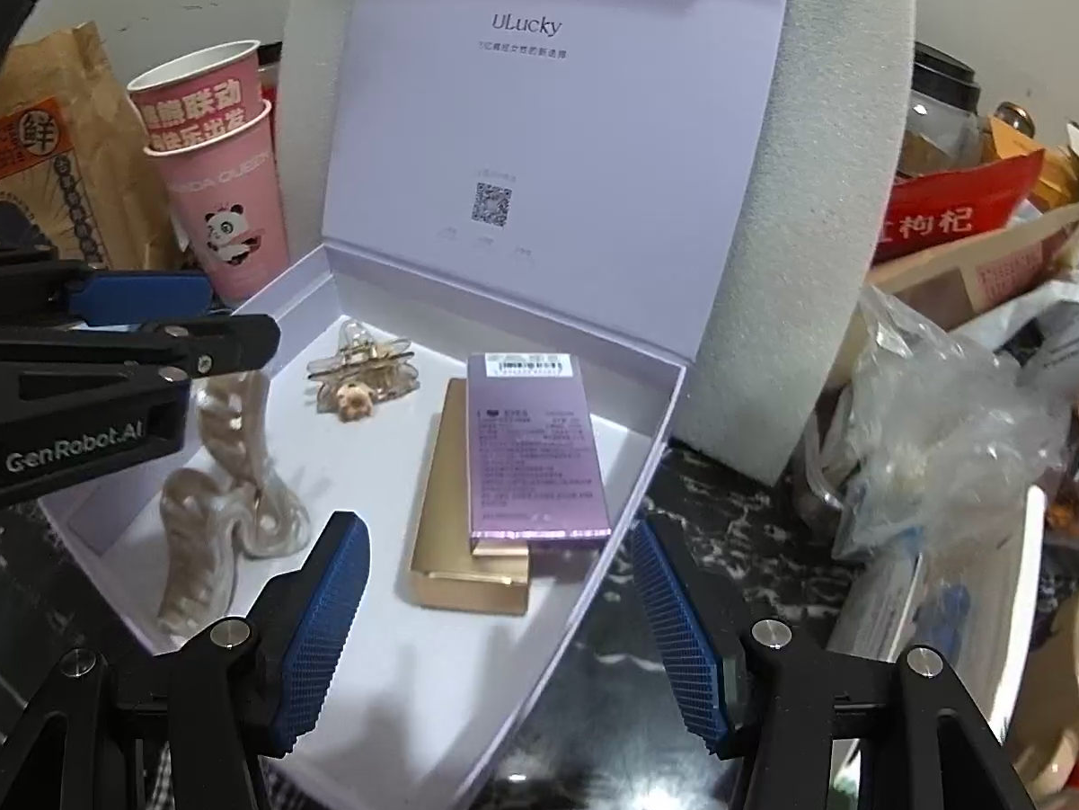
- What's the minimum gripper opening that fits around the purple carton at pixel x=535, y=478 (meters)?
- roughly 0.050 m
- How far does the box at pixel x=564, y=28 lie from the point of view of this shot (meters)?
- roughly 0.214 m
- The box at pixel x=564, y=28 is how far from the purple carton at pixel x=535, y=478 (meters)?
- roughly 0.196 m
